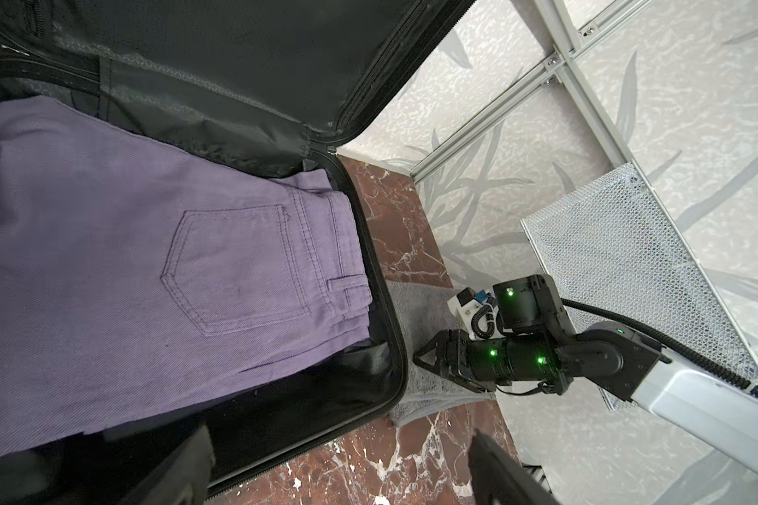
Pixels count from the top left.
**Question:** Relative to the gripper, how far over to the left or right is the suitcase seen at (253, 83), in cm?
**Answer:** 9.0 centimeters left

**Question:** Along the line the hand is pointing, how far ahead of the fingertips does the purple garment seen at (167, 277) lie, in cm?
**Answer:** Around 18.6 centimeters

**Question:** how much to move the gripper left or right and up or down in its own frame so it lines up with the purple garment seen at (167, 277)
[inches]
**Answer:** 5.9 inches left; 1.5 inches down

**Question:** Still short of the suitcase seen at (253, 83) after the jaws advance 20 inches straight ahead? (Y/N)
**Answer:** N

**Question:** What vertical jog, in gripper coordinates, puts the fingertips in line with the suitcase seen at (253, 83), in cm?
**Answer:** 11.1 centimeters up

